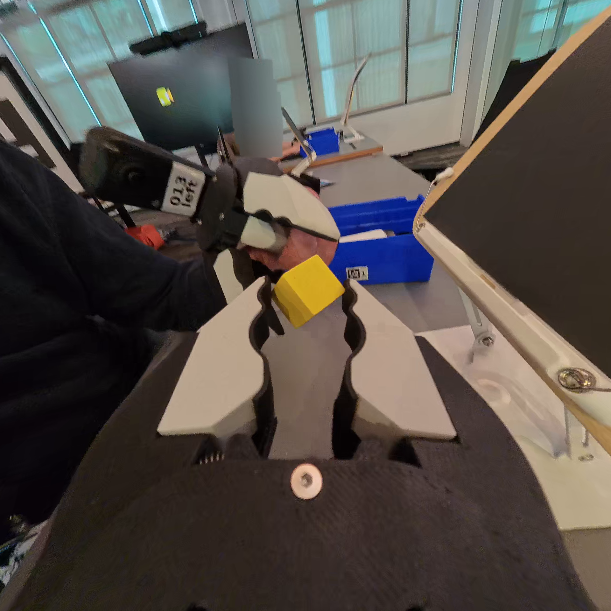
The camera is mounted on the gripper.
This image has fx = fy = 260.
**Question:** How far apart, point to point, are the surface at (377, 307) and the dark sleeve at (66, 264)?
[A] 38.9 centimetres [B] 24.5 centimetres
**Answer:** A

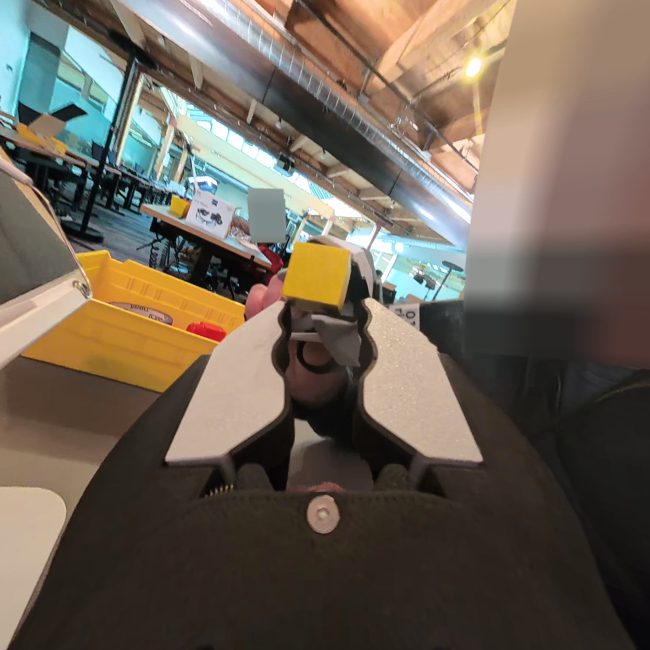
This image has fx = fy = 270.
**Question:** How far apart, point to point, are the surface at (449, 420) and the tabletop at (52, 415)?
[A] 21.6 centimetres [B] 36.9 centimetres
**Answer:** B

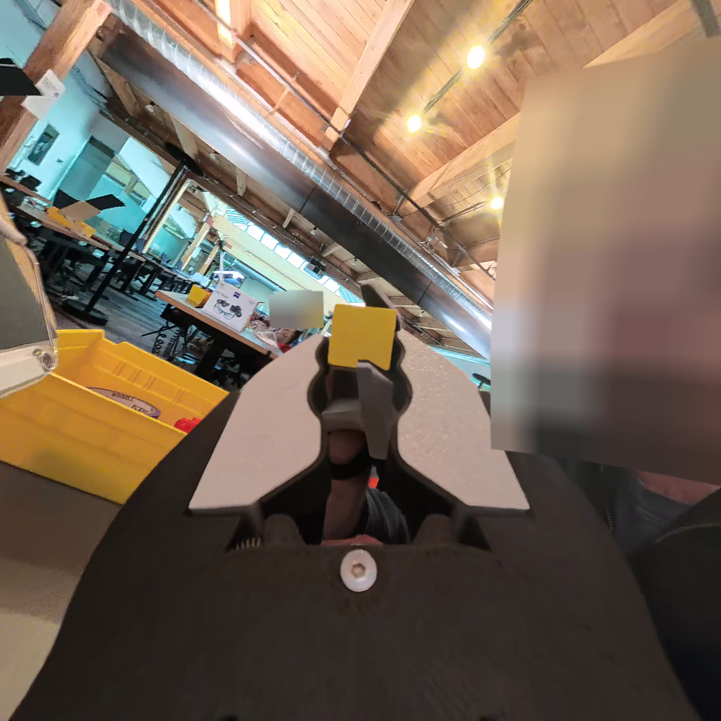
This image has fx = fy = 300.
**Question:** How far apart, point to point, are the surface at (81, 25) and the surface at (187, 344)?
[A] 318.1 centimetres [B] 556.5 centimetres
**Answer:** A

